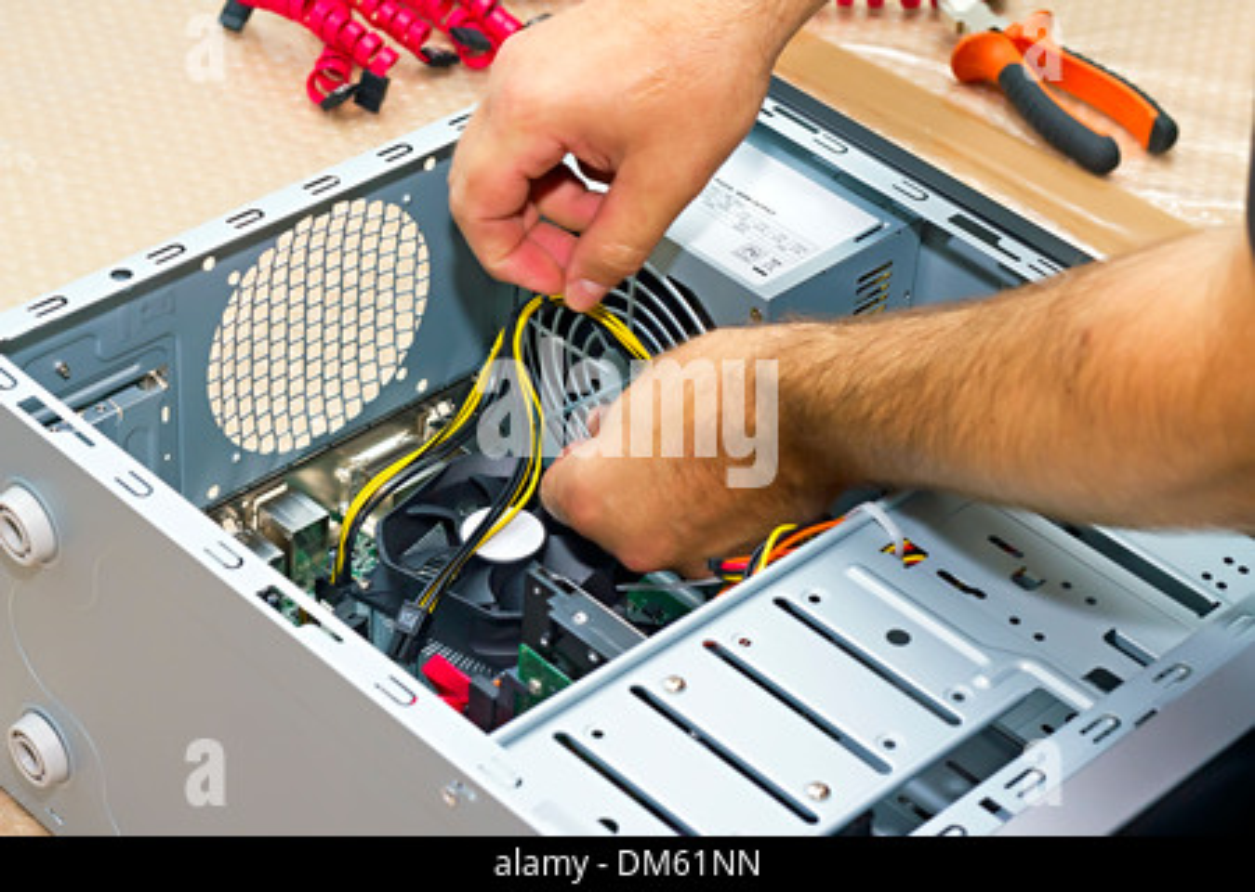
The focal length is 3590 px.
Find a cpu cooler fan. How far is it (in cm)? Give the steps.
Position in the image: (492, 564)
Edge pixels: (377, 542), (626, 578)
Span in the image = √((626 − 377)² + (578 − 542)²) = 252 px
Physical span ≈ 10.2 cm
Distance from the camera = focal length × physical span / span in the image = 3590 × 10.2 / 252 = 145.3 cm
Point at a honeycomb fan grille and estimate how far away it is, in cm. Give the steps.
Position in the image: (319, 327)
Edge pixels: (232, 441), (402, 210)
Span in the image = √((402 − 232)² + (441 − 210)²) = 287 px
Physical span ≈ 12.0 cm
Distance from the camera = focal length × physical span / span in the image = 3590 × 12.0 / 287 = 150.1 cm
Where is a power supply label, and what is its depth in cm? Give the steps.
Position in the image: (765, 218)
Edge pixels: (679, 218), (879, 221)
Span in the image = √((879 − 679)² + (221 − 218)²) = 200 px
Physical span ≈ 8.5 cm
Distance from the camera = focal length × physical span / span in the image = 3590 × 8.5 / 200 = 152.6 cm
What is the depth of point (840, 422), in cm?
134.1
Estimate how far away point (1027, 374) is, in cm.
124.5
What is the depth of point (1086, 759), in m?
1.265
